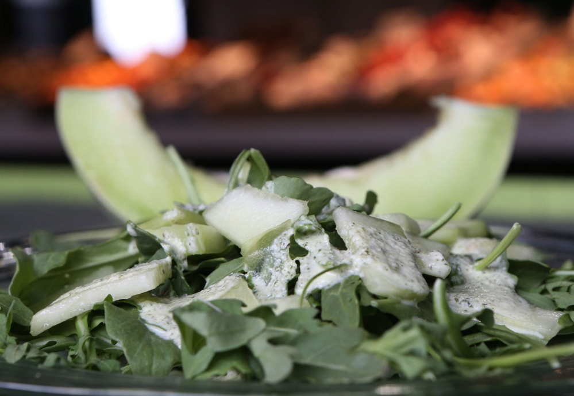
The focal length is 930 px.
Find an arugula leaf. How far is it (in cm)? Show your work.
Position in the image: (70, 270)
Edges: (10, 291), (138, 252)
Size in the image = sqrt((138 - 10)**2 + (291 - 252)**2) = 134 px
Real size ~ 3.4 cm
Depth = focal length * real size / size in the image = 930 * 3.4 / 134 = 23.6 cm
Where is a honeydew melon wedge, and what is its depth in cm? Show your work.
Position in the image: (394, 177)
Edges: (66, 150), (504, 167)
Size in the image = sqrt((504 - 66)**2 + (167 - 150)**2) = 438 px
Real size ~ 16.0 cm
Depth = focal length * real size / size in the image = 930 * 16.0 / 438 = 34.0 cm
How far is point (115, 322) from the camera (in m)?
0.201
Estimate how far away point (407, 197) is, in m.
0.330
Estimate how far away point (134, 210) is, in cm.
32.3
